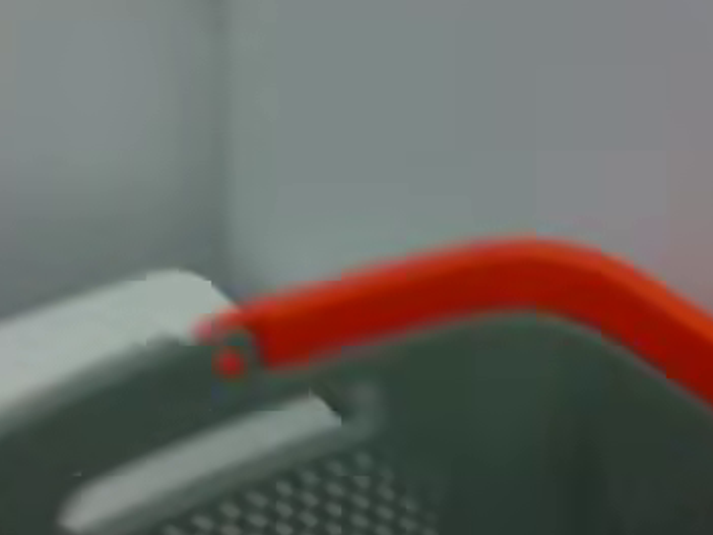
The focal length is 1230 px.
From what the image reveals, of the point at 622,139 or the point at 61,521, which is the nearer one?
the point at 61,521

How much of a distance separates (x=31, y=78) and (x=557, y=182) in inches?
13.26

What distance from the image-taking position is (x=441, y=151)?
554mm

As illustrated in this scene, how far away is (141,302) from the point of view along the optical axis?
711 mm

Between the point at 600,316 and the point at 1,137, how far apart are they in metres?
0.421

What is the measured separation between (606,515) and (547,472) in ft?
0.082

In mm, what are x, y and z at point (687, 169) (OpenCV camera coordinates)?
(114, -34, 432)

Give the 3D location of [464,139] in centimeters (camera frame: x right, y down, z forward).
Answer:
(4.7, -5.6, 53.9)

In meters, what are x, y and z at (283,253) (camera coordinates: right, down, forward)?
(-0.042, -0.008, 0.712)

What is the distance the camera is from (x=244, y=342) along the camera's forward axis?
0.379 meters

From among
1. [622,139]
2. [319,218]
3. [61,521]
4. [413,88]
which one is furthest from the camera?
[319,218]

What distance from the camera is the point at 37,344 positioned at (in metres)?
0.674

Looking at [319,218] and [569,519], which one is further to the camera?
[319,218]

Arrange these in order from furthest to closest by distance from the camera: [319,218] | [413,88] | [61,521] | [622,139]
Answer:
[319,218] > [413,88] > [622,139] > [61,521]

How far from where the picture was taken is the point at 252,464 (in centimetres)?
41.6

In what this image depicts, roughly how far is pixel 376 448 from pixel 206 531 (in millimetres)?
66

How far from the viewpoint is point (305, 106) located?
646 mm

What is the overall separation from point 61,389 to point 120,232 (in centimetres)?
43.0

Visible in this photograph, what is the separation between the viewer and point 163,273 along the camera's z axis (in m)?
0.740

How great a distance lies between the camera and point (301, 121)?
2.150ft

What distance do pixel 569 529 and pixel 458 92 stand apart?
0.190 metres

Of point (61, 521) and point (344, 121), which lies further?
point (344, 121)

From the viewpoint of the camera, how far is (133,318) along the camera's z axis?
69.7 centimetres
